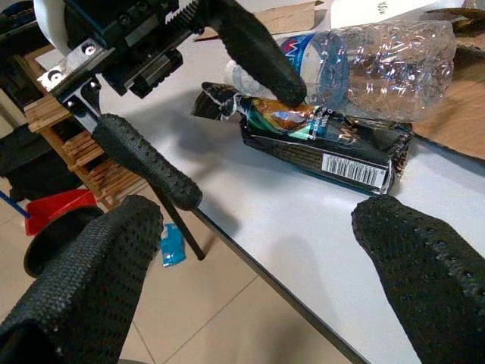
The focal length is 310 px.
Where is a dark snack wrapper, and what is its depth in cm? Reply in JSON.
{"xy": [358, 153], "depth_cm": 15.1}
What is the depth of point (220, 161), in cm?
20.5
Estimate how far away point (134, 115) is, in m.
0.287
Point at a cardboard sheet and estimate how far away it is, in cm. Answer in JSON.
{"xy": [292, 18], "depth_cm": 33.9}
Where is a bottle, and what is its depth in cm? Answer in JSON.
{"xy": [381, 71], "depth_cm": 15.4}
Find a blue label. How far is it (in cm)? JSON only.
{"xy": [293, 47], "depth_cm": 18.0}
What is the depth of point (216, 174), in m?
0.197
